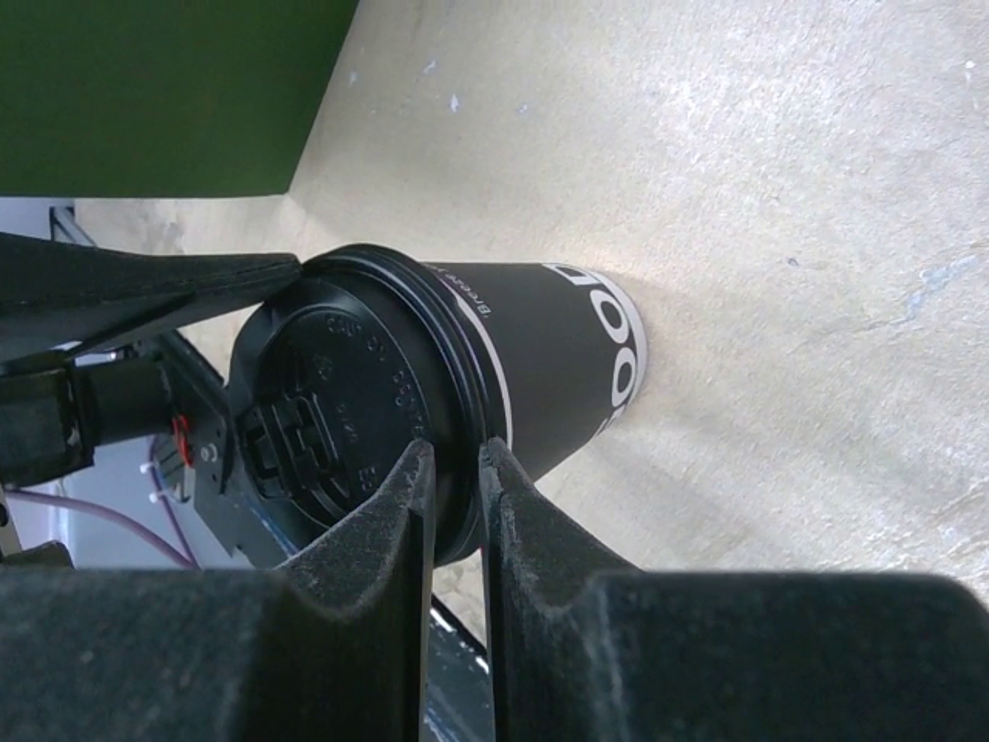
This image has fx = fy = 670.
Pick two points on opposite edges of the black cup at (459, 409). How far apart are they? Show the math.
Real span ≈ 11.0 cm
Endpoints: (230, 387), (605, 424)
Span in the image = sqrt((605 - 230)^2 + (424 - 387)^2) = 377 px
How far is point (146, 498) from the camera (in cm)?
60.9
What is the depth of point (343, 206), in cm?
34.6
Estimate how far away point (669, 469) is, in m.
0.241
